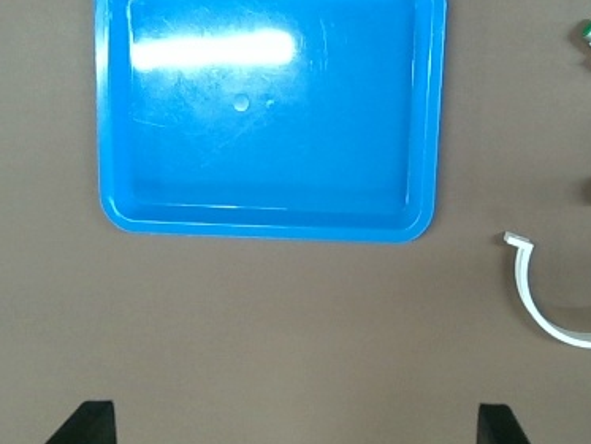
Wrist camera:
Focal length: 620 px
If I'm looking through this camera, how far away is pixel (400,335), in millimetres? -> It's 653 millimetres away.
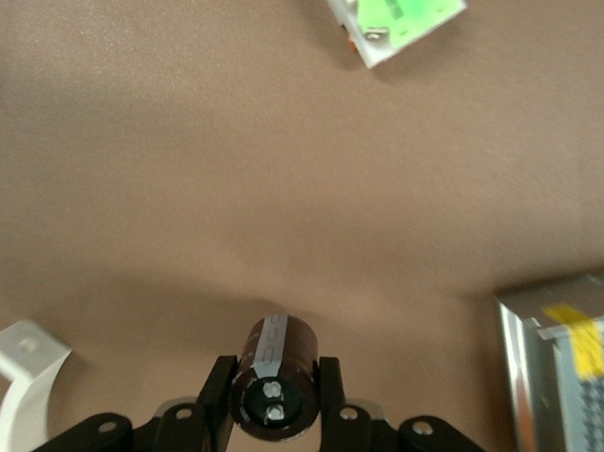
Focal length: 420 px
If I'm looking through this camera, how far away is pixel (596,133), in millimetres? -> It's 173 millimetres away.
